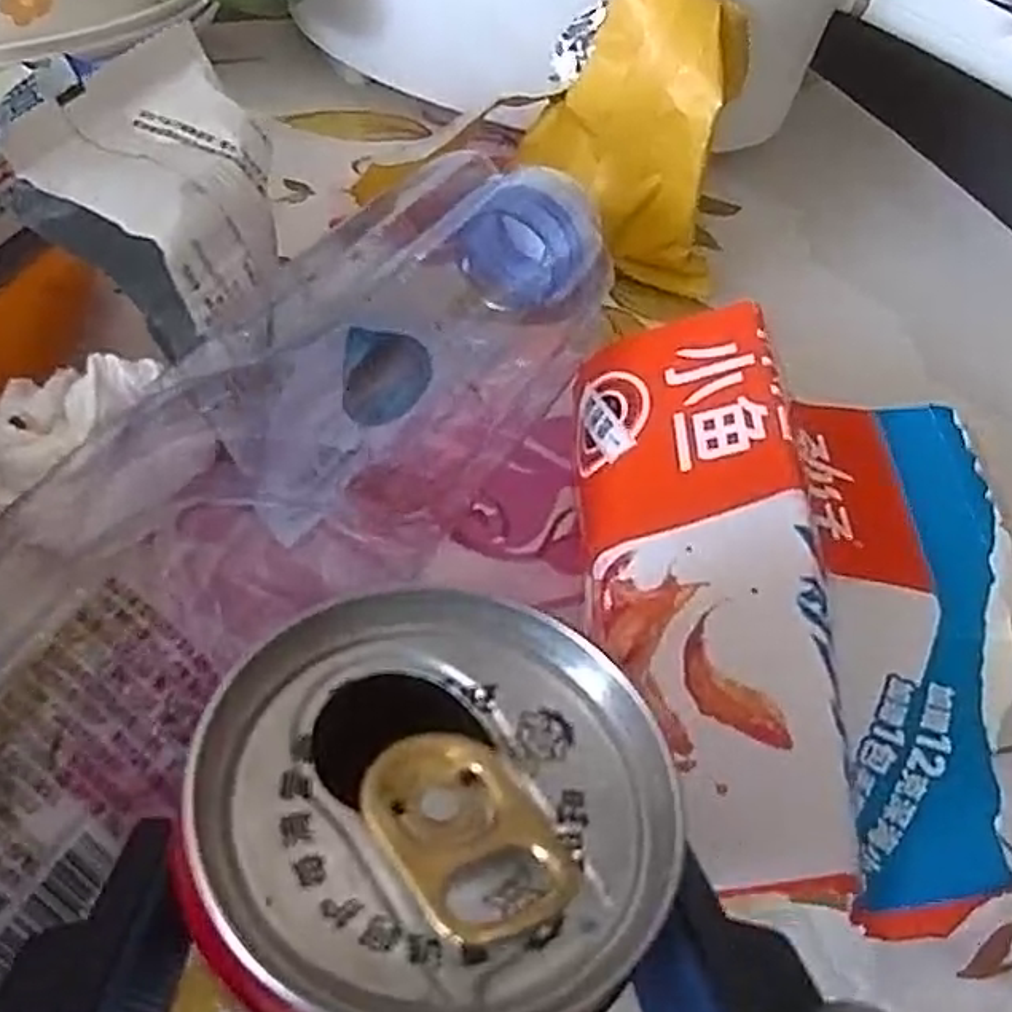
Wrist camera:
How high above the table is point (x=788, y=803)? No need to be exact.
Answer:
~5 centimetres
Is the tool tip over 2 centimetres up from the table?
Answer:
yes
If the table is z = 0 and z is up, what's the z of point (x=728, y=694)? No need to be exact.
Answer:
~4 centimetres
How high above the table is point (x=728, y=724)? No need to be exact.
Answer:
~4 centimetres
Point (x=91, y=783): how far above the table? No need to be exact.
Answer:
~6 centimetres
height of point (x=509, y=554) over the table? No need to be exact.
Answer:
~0 centimetres
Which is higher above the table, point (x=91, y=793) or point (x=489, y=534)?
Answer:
point (x=91, y=793)
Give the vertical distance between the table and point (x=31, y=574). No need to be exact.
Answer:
~6 centimetres
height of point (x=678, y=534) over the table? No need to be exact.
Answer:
~4 centimetres
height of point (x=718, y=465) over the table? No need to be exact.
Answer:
~5 centimetres
